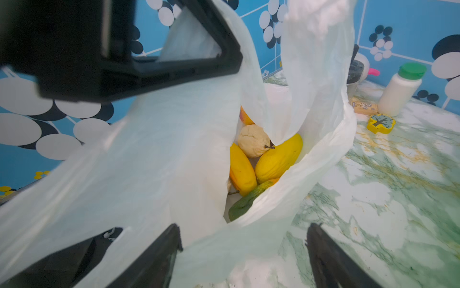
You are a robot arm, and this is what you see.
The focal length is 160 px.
How much space is there between your fingertips and the yellow fruit at pixel (277, 159)? I need it in mm. No need to be exact. 221 mm
